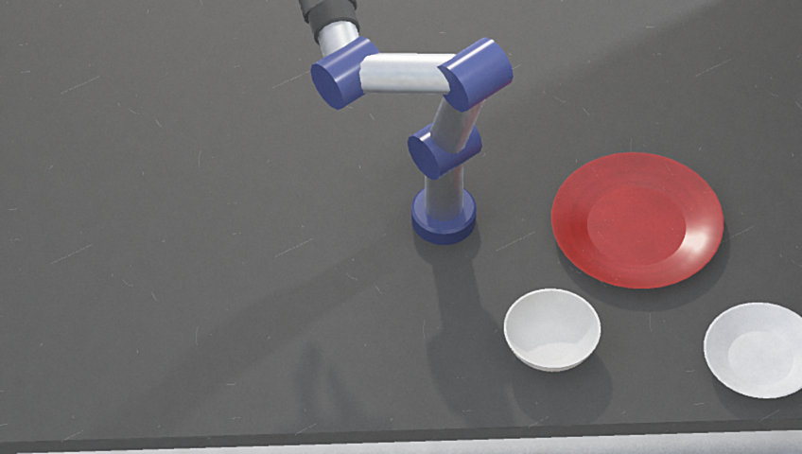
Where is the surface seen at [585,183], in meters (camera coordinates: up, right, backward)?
(0.065, 0.274, -4.081)

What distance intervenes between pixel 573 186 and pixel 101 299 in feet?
2.341

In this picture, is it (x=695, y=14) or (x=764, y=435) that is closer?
(x=695, y=14)

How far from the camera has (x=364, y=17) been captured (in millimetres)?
4301

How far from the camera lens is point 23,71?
13.899 ft

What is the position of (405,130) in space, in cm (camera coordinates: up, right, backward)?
(14.5, 0.6, -416.1)

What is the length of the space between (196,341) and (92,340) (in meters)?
0.149

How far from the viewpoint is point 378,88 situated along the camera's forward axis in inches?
147.28

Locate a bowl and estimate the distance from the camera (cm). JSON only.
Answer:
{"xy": [551, 329], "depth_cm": 393.1}

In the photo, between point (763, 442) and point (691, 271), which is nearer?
point (691, 271)

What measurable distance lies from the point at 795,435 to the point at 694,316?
2.593ft

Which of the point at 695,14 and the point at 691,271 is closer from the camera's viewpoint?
the point at 691,271

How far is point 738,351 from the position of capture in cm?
390.7

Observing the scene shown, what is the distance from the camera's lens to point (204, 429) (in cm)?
383.4

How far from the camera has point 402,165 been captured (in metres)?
4.120

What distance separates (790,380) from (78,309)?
1.019 meters

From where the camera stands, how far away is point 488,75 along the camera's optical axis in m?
3.694

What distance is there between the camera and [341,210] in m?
4.069
